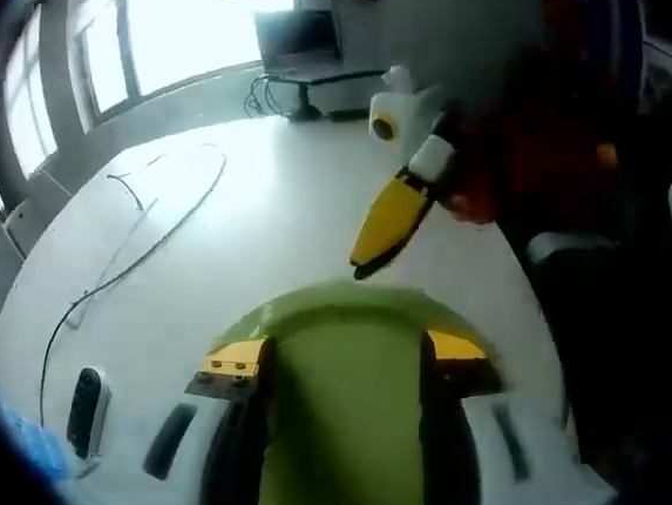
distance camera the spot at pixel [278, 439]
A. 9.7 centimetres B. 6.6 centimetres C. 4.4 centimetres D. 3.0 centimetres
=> A
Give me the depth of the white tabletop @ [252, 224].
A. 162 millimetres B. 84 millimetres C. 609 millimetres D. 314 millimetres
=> D
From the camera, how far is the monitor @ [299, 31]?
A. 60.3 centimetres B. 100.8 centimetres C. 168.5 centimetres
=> A
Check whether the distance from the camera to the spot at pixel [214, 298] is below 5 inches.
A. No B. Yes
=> A
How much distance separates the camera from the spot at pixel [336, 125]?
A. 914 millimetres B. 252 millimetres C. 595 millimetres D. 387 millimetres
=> C
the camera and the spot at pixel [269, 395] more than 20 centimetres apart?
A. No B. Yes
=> A
